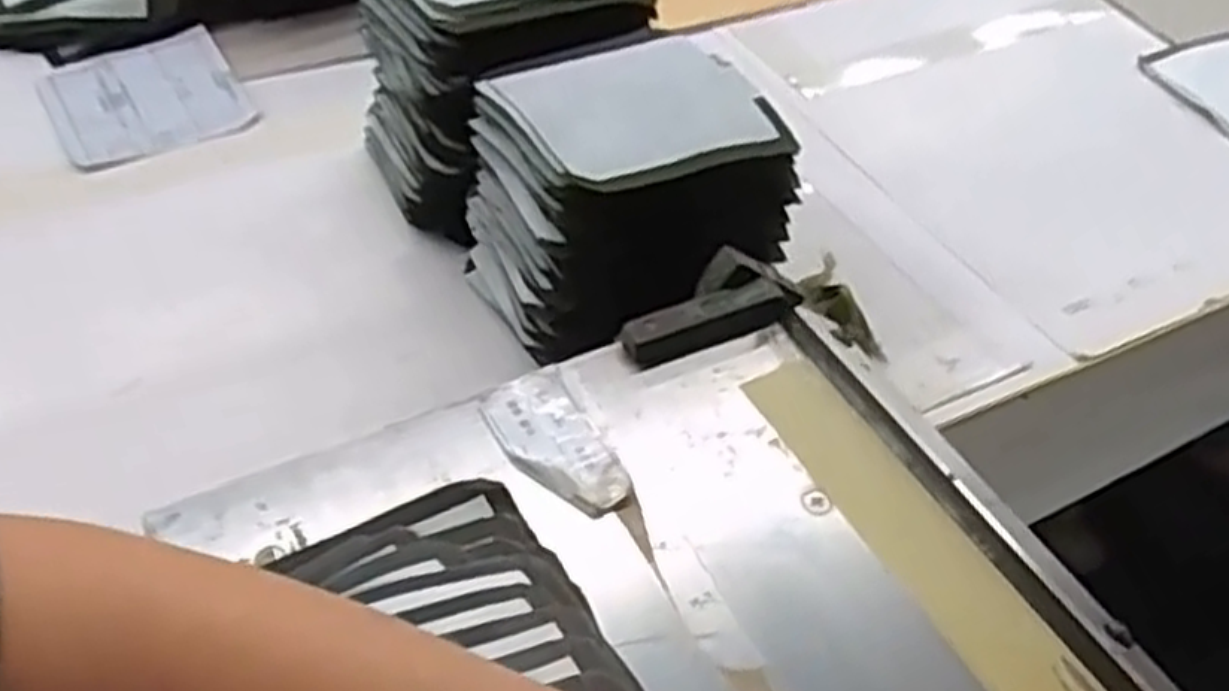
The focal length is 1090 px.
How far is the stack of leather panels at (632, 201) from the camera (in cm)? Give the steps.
Endpoints: (469, 199), (796, 199)
Real span ≈ 19.5 cm
Apparent span = 796 - 469 = 327 px
Depth = focal length × real span / apparent span = 1090 × 19.5 / 327 = 65.0 cm
